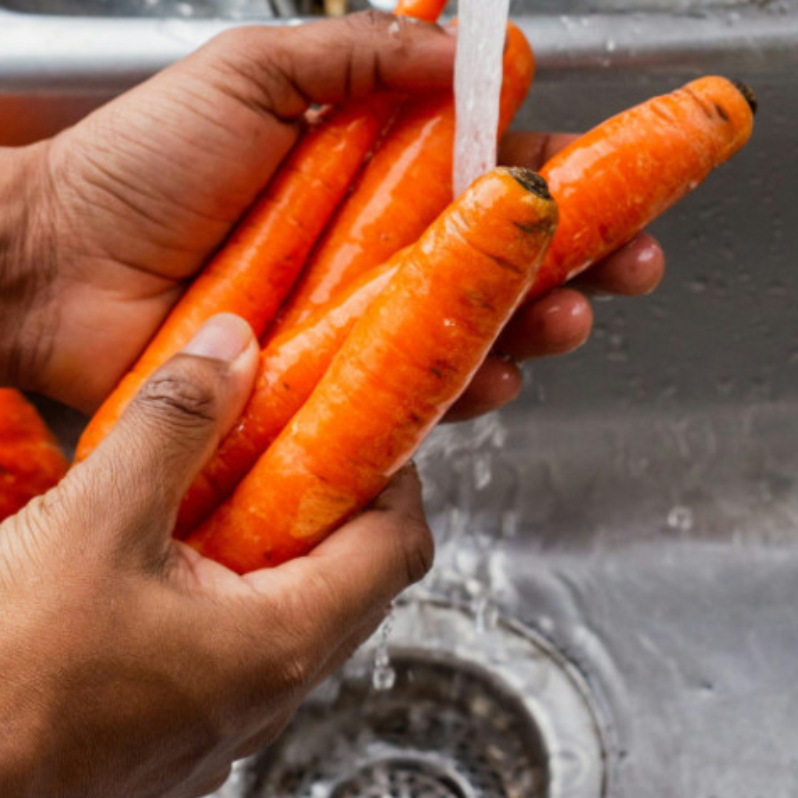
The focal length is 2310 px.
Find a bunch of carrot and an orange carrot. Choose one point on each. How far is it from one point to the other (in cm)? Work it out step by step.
Bunch of carrot: pixel (400, 284), depth ≈ 53.3 cm
Orange carrot: pixel (587, 235), depth ≈ 57.5 cm
Gap in the image plane ≈ 4.8 cm
Depth gap = 57.5 - 53.3 = 4.2 cm
Total distance = √(gap in the image plane² + depth gap²) = √(4.8² + 4.2²) = 6.4 cm
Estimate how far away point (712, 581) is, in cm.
69.6
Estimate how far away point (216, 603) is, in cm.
50.8
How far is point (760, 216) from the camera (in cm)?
66.6
